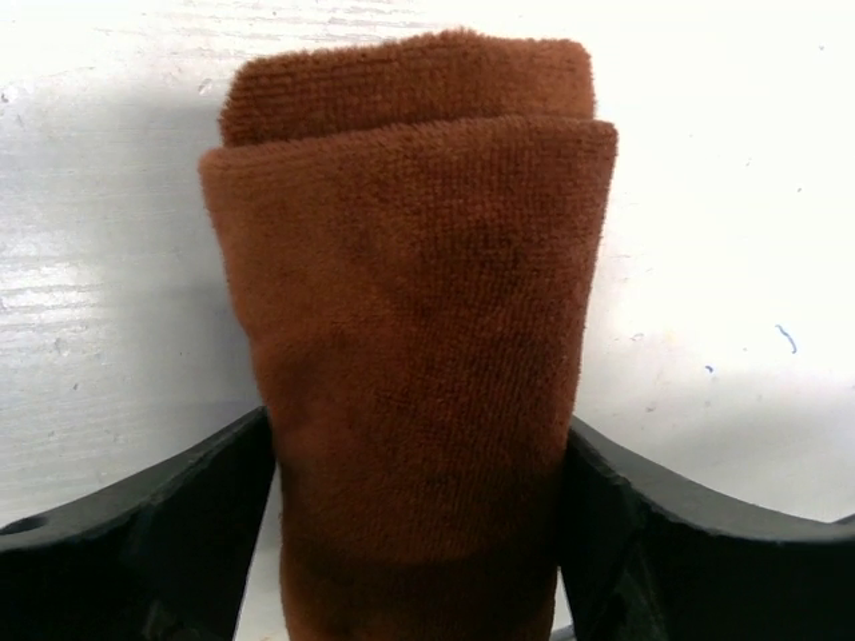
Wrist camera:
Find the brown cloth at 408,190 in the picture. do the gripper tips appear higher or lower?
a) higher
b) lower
b) lower
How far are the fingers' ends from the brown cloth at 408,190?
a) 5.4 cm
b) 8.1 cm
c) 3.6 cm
b) 8.1 cm
